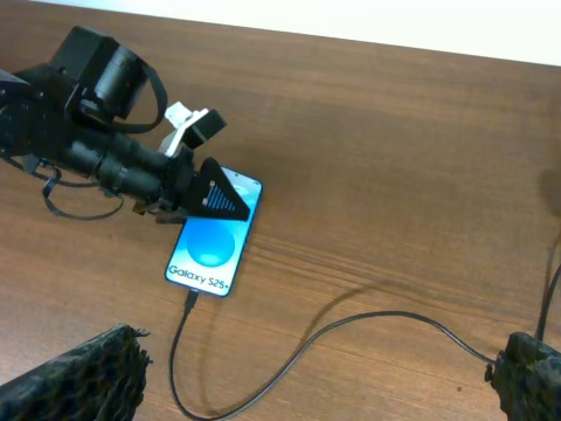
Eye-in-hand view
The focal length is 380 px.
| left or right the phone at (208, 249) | Left. |
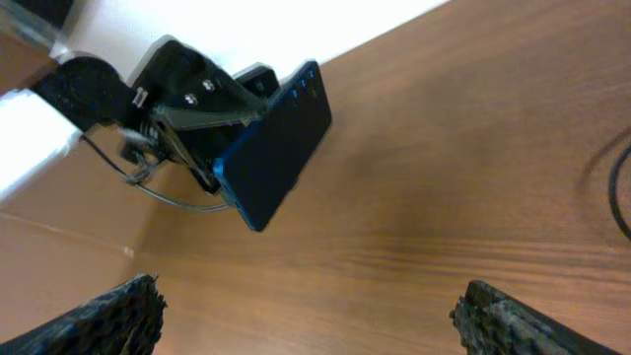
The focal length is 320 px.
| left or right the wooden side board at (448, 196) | Right. |
